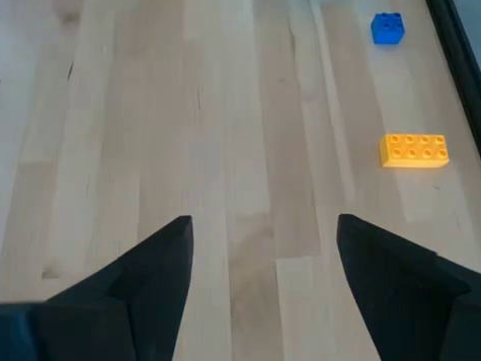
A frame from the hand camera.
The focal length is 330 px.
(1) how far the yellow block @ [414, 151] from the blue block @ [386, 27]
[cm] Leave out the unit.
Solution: 17.4
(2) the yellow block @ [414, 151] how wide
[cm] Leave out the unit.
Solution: 3.7
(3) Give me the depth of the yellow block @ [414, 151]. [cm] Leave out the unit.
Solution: 34.9
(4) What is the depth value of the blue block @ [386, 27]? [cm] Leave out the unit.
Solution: 41.3
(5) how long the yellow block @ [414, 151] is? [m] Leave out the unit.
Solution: 0.068
